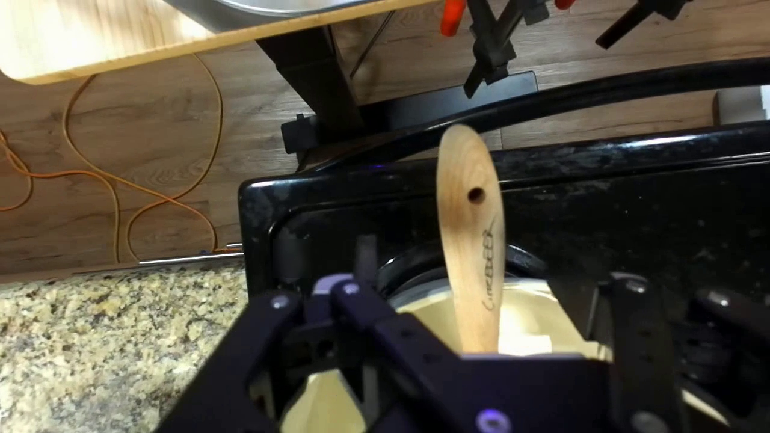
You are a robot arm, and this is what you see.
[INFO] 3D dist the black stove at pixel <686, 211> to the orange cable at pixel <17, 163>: 154.9 cm
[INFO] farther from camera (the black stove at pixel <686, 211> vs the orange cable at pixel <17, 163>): The orange cable
